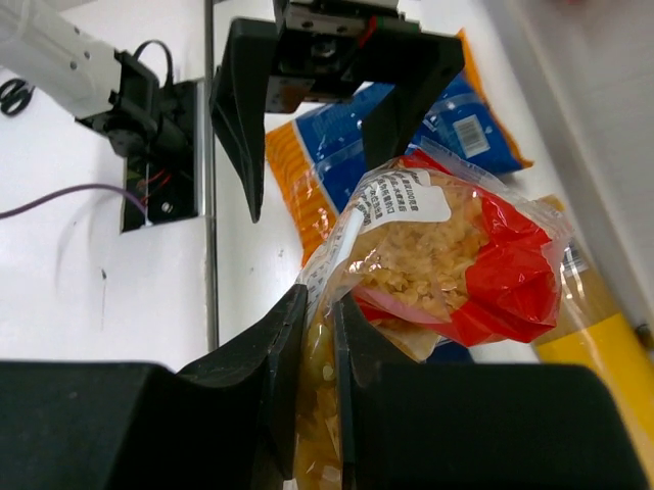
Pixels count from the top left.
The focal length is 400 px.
Can you tell how far the bag at (x=429, y=250) is from the camera?
Answer:
14.4 centimeters
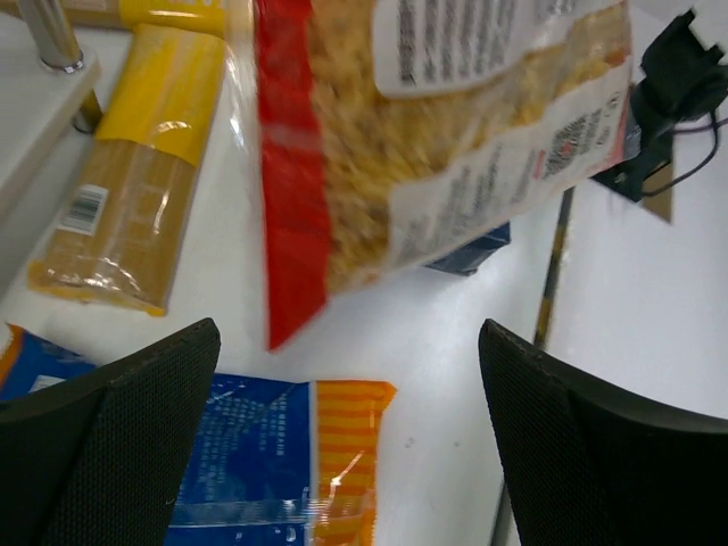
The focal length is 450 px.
Can you tell how far pixel (x=29, y=90) is from the camera?
Answer:
30.1 centimeters
